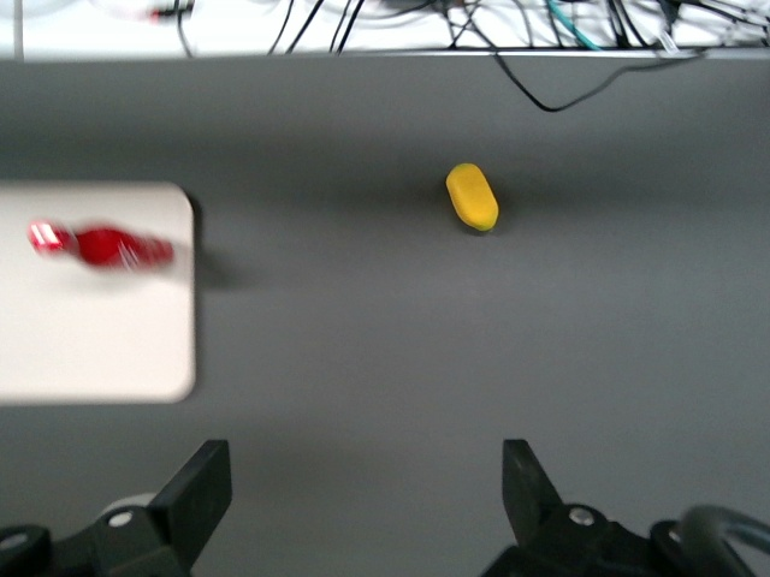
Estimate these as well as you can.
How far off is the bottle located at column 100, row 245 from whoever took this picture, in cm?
45.5
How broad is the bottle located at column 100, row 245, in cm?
4.2
